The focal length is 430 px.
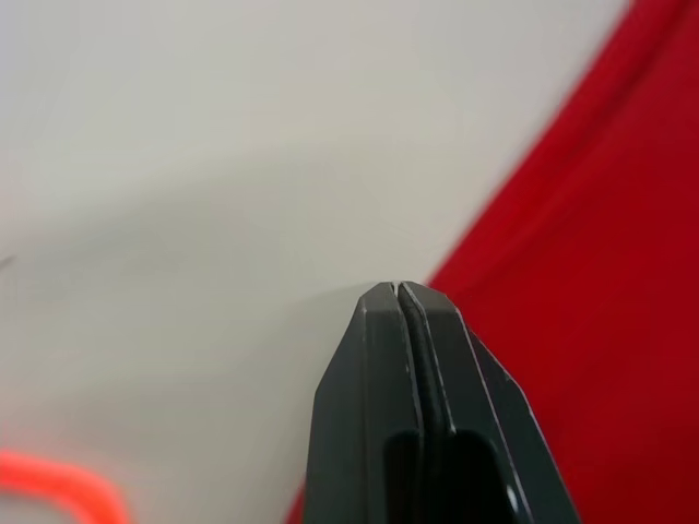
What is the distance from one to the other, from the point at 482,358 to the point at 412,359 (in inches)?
0.44

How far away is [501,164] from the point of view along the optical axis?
0.354 feet

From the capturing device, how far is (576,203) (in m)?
0.104

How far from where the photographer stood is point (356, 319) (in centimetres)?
7.6

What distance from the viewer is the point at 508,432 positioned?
58 millimetres

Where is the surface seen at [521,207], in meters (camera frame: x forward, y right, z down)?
(0.105, 0.042, -0.013)

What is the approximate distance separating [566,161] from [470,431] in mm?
79

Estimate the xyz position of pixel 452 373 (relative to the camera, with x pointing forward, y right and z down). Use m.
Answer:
(0.063, 0.015, 0.017)

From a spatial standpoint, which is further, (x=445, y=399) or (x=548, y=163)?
(x=548, y=163)

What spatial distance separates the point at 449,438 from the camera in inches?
2.22

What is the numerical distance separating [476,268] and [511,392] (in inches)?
1.71

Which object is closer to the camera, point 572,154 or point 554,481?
point 554,481

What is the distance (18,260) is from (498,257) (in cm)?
11.6

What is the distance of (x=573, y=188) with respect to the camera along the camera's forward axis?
10.4cm

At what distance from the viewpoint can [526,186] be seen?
10.7 centimetres

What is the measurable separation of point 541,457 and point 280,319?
0.062 metres

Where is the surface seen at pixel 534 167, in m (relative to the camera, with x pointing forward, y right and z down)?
(0.108, 0.047, -0.024)

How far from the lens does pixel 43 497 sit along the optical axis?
83 mm

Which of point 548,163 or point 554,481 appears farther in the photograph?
point 548,163

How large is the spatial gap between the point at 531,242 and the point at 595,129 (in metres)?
0.036

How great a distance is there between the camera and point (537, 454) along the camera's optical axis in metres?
0.056
